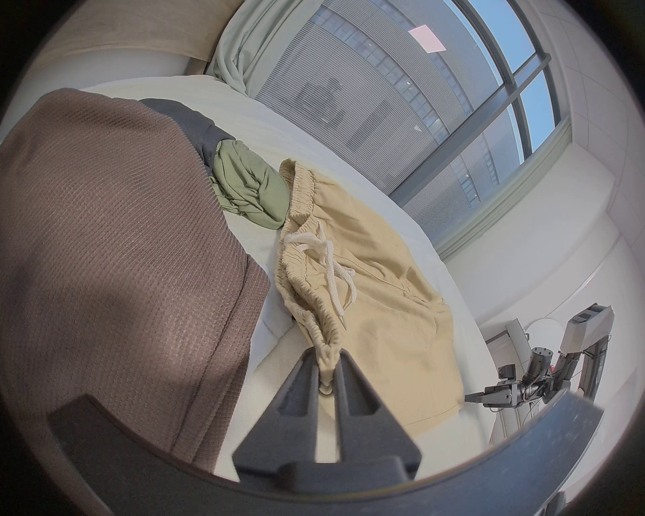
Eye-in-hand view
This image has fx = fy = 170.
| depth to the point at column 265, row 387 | 99 millimetres. |
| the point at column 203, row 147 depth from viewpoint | 135 millimetres. |
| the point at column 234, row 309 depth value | 90 millimetres. |
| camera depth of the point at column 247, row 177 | 168 millimetres. |
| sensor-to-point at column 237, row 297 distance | 95 millimetres. |
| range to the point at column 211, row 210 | 108 millimetres. |
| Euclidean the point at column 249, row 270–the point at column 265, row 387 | 81 millimetres. |
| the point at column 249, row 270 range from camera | 114 millimetres. |
